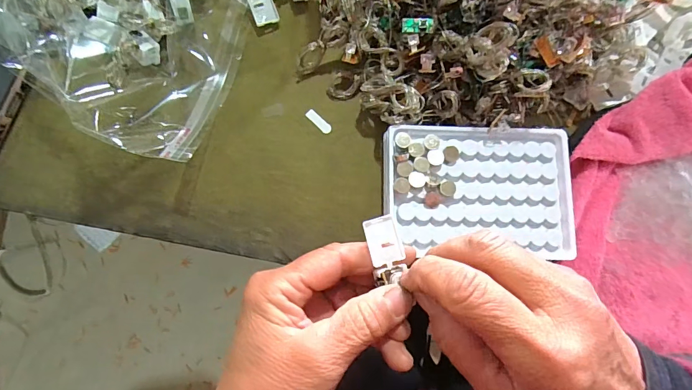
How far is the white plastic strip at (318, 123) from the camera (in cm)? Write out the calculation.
Opposite edges: (308, 110), (330, 132)
Actual size ≈ 2.5 cm
Apparent size = √((330 − 308)² + (132 − 110)²) = 31 px
Focal length ≈ 390 px
Distance = focal length × actual size ÷ apparent size = 390 × 2.5 ÷ 31 = 31.5 cm
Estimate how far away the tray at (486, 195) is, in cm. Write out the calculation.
Opposite edges: (382, 192), (572, 192)
Actual size ≈ 13.8 cm
Apparent size = 572 − 382 = 190 px
Distance = focal length × actual size ÷ apparent size = 390 × 13.8 ÷ 190 = 28.3 cm
